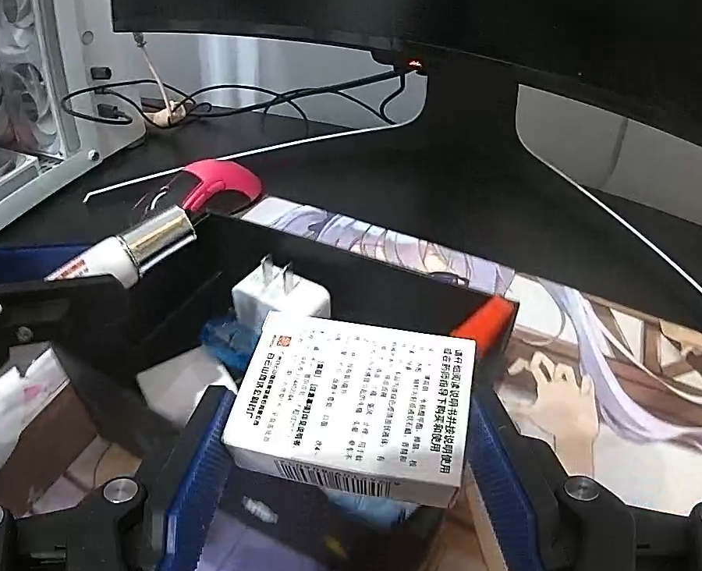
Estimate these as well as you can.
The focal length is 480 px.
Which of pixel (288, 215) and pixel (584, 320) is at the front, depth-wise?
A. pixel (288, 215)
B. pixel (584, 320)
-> B.
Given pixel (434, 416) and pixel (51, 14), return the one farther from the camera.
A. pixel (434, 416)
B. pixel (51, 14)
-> B.
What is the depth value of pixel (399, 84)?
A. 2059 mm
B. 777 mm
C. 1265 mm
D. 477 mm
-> D.
